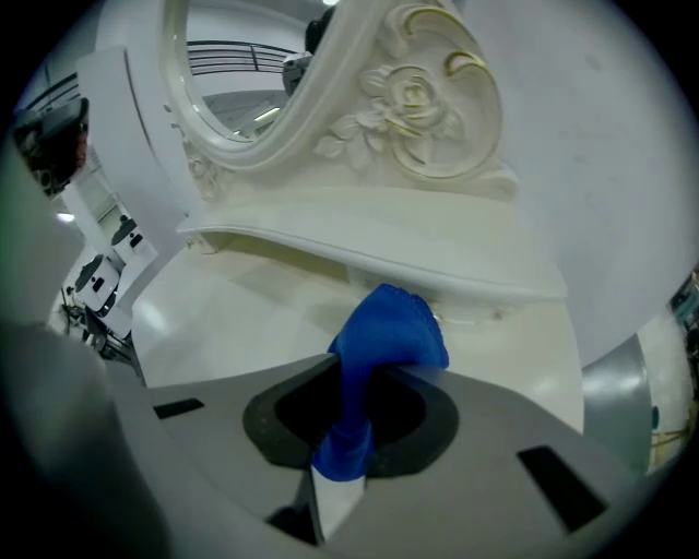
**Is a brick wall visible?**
No

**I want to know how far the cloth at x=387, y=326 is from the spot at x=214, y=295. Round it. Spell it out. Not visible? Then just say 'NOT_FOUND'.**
Thirty-one centimetres

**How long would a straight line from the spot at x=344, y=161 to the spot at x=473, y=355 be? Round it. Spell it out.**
Twenty-seven centimetres

